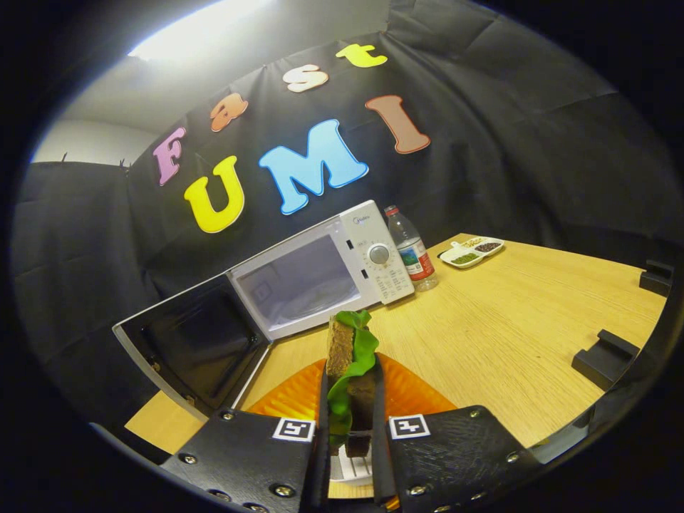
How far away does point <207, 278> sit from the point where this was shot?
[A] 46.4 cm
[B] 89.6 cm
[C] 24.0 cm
[B] 89.6 cm

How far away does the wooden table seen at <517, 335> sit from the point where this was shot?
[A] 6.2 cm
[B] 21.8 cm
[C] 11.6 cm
[B] 21.8 cm

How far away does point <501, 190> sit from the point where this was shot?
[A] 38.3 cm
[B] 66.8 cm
[B] 66.8 cm

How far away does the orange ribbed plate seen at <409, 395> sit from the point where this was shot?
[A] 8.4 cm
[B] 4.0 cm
[A] 8.4 cm

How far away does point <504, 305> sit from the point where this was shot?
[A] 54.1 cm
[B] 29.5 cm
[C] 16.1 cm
[B] 29.5 cm

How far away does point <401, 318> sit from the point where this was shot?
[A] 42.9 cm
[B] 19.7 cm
[A] 42.9 cm

